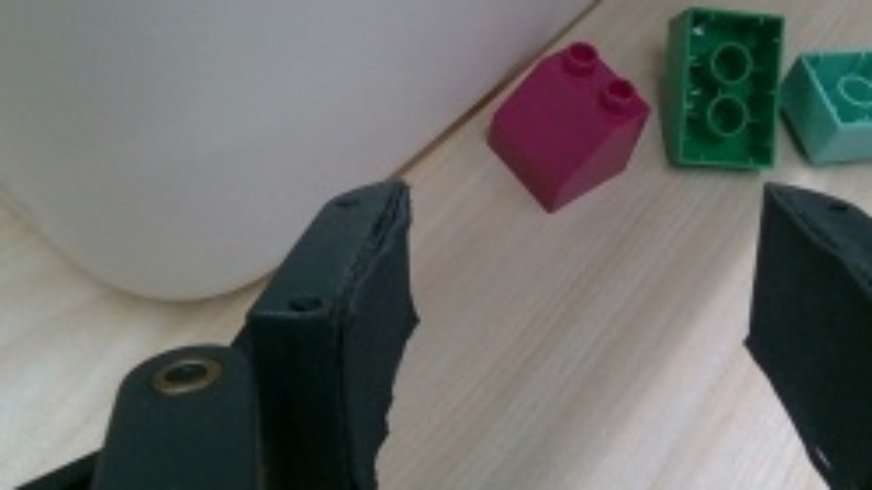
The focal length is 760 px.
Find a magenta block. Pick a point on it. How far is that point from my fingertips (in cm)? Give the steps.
Where the fingertips would meet: at (586, 257), depth ≈ 11.4 cm
Magenta block: at (569, 117), depth ≈ 21.5 cm
Forward = object depth - fingertip depth = 21.5 - 11.4 = 10.1 cm
Right of the fingertips ≈ 0.4 cm
Down from the fingertips ≈ -3.3 cm
Distance = √(forward² + right² + down²) = √(10.1² + 0.4² + (-3.3)²) = 10.6 cm
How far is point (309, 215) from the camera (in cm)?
18.7
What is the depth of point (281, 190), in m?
0.17
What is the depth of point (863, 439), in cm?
7.8
